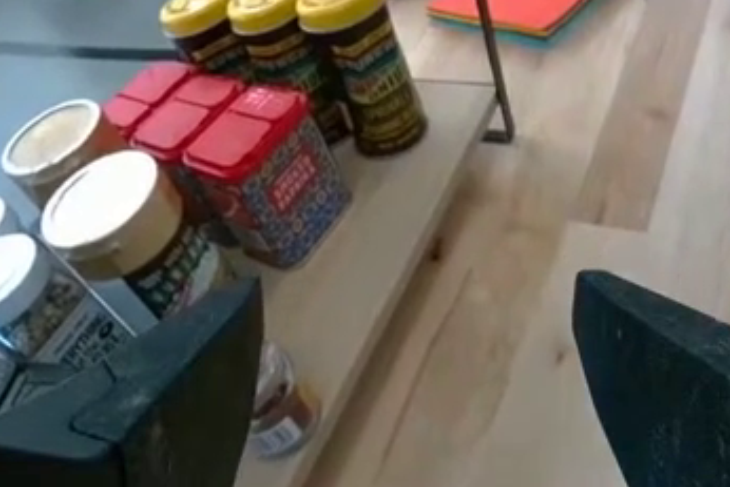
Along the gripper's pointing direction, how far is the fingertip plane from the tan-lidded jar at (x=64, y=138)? About 24.1 centimeters.
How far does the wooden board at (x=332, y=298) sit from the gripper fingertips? Close to 25.9 centimeters.
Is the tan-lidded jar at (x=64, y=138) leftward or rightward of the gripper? Left!
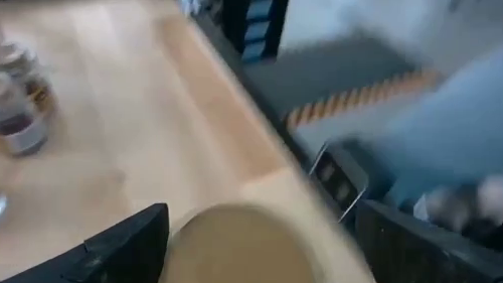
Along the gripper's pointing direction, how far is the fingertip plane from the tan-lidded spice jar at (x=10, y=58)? About 16.9 centimeters.
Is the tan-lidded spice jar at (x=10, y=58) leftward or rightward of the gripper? Left!
